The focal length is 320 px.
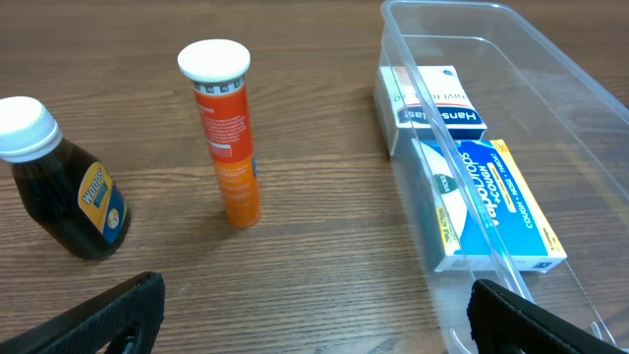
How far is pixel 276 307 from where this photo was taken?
21.2 centimetres

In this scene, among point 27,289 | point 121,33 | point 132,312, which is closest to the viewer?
point 132,312

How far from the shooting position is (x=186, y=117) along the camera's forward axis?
333 mm

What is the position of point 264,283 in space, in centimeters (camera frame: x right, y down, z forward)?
(-3.5, 7.3, 22.2)

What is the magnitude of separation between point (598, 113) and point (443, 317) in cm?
18.6

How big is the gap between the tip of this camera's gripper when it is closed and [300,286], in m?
0.13

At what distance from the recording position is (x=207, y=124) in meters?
0.17

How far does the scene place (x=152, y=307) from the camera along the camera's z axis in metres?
0.09

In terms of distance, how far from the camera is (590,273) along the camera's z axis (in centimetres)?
23.9

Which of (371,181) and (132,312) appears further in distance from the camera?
(371,181)

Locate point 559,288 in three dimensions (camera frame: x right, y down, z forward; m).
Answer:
(0.178, 0.080, 0.230)

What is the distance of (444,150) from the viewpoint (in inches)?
7.08

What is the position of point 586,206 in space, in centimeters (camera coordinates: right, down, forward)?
(23.9, 2.5, 27.9)

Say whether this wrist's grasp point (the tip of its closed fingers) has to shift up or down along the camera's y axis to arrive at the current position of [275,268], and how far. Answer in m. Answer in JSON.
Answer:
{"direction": "down", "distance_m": 0.031}

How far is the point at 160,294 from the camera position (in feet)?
0.31

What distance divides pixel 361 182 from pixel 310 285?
0.11 m

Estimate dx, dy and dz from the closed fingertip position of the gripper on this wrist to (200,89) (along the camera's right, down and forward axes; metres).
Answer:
(-0.055, -0.076, 0.059)

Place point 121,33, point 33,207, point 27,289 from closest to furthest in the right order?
point 33,207 < point 27,289 < point 121,33

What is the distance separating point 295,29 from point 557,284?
44.2 cm

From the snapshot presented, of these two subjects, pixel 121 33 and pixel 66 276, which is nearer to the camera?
pixel 66 276

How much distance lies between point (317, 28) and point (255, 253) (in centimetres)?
38.0

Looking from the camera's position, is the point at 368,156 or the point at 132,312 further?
the point at 368,156

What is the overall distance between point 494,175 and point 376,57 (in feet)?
0.83

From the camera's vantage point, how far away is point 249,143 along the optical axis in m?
0.19

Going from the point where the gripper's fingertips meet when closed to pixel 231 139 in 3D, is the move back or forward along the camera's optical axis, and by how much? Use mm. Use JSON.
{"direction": "forward", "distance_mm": 84}

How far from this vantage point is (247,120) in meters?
0.18

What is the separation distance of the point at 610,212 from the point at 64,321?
1.224 feet
